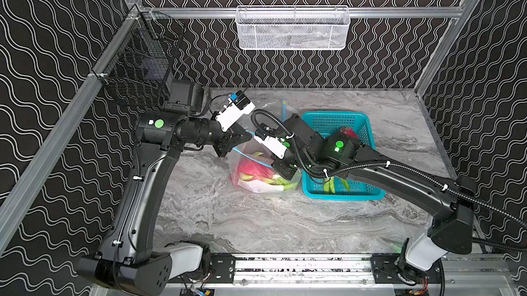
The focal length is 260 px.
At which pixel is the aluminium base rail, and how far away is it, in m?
(272, 271), 0.771 m
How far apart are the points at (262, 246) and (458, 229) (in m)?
0.573
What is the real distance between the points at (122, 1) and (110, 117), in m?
0.409
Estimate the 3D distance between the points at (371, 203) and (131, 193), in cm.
75.0
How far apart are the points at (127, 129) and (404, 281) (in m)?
1.008
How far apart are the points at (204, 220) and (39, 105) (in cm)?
54.4
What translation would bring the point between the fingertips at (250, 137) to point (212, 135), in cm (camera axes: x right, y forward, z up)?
-6.9, -10.6, 1.2
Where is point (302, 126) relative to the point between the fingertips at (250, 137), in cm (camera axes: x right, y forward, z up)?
12.3, -14.0, 3.2
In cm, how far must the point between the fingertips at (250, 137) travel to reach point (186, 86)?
22.3
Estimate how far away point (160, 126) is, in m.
0.438
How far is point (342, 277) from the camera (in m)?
0.750
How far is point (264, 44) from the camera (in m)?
0.915
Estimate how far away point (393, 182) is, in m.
0.454
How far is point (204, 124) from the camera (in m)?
0.549
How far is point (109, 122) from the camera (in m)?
0.802
